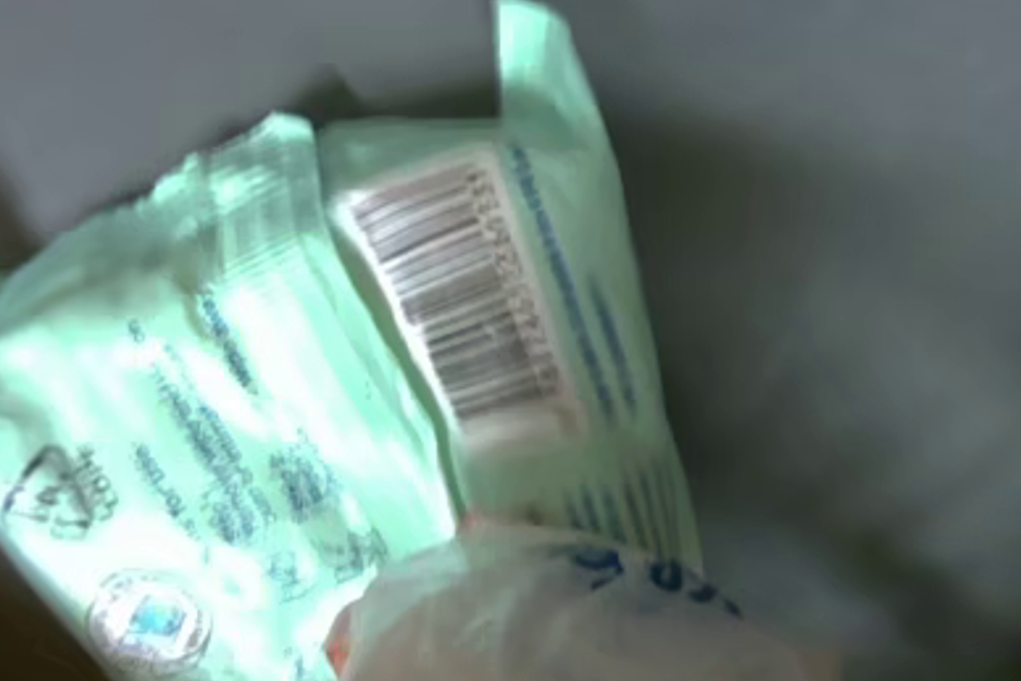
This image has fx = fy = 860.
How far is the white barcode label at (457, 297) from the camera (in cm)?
8.3
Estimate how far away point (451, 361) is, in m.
0.085
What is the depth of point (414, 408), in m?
0.086
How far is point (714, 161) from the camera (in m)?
0.097
